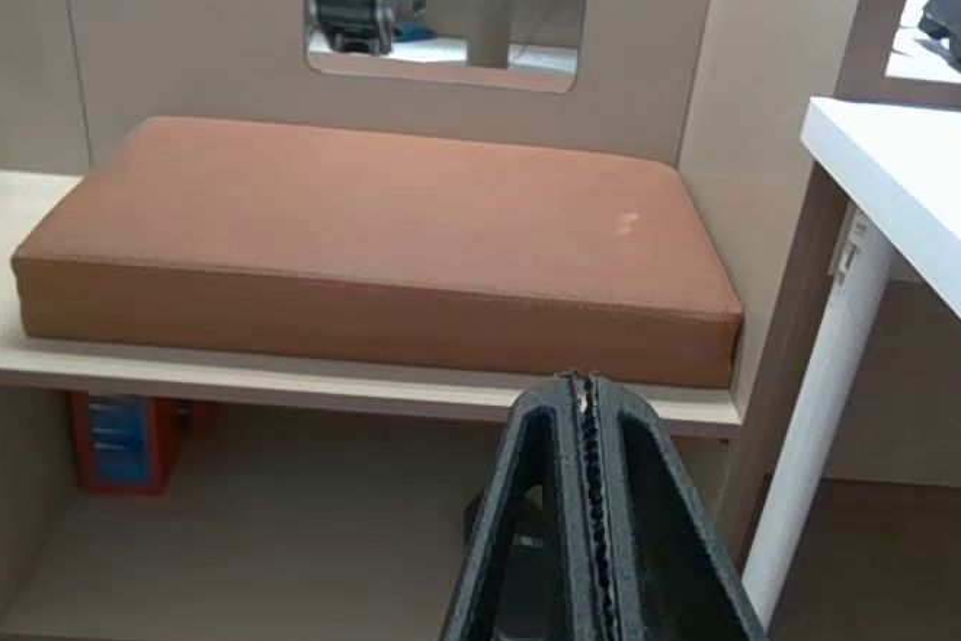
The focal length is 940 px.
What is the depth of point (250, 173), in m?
1.056
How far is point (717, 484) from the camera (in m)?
0.940
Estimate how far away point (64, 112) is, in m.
1.210
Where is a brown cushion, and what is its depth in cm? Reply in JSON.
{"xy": [260, 239], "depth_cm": 92.3}
